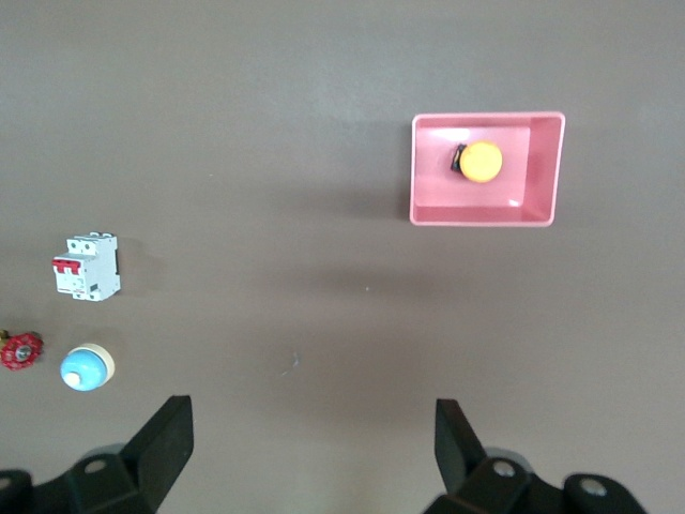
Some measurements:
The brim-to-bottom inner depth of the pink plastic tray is 7 cm.
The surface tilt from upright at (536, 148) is 7°.
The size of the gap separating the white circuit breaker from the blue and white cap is 9 cm.
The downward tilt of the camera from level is 75°.
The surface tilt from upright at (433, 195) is 89°.
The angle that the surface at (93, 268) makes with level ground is 87°.
